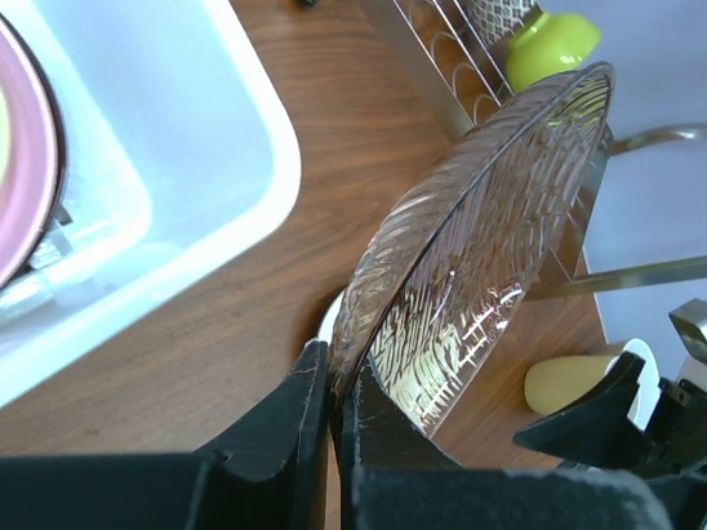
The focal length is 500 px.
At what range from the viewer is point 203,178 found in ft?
0.89

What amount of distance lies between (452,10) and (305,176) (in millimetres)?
278

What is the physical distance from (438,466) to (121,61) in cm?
30.8

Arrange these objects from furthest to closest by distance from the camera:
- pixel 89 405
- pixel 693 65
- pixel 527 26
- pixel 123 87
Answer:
pixel 693 65 > pixel 527 26 > pixel 89 405 > pixel 123 87

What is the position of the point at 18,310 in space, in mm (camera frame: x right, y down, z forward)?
(-185, 25, 280)

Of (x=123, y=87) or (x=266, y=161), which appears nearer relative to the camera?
(x=266, y=161)

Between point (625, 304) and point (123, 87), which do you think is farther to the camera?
point (625, 304)

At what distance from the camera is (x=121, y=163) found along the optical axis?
328 millimetres

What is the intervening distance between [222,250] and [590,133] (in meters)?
0.15

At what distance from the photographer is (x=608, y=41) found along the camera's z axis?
648 millimetres

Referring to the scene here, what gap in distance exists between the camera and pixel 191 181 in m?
0.28

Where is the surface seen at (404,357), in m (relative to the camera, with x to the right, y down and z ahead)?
(0.017, 0.031, 0.167)

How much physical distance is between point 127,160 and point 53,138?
3.67 inches

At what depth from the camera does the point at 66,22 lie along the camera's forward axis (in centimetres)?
29.7

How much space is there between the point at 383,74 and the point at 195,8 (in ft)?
1.02

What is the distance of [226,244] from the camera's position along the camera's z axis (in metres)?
0.21

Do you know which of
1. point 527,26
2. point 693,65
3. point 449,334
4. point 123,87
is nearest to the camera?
point 449,334

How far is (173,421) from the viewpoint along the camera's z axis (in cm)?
34.8

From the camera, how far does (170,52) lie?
0.811 ft

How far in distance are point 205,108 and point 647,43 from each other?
0.61 m

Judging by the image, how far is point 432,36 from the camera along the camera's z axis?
1.783ft

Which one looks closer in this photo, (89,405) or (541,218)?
(541,218)

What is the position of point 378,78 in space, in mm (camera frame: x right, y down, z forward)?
(25, -185, 499)
